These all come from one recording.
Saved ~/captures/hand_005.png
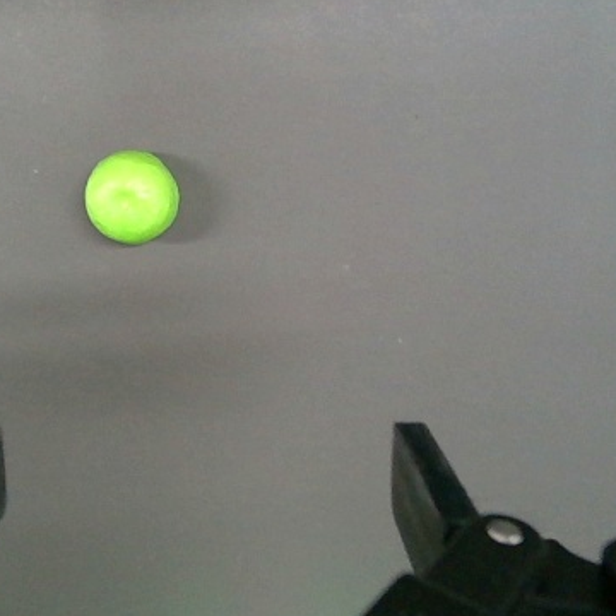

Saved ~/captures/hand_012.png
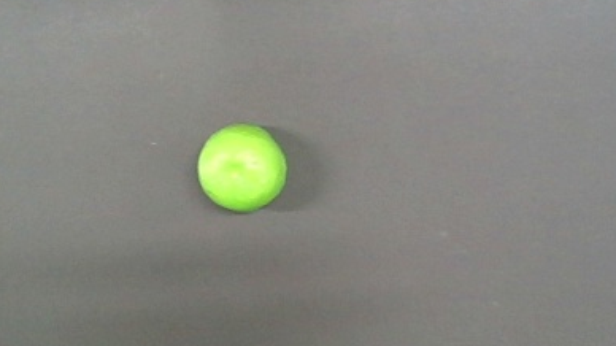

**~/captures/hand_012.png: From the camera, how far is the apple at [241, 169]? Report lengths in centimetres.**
52.3cm.

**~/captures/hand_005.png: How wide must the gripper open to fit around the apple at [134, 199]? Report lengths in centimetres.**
7.8cm.

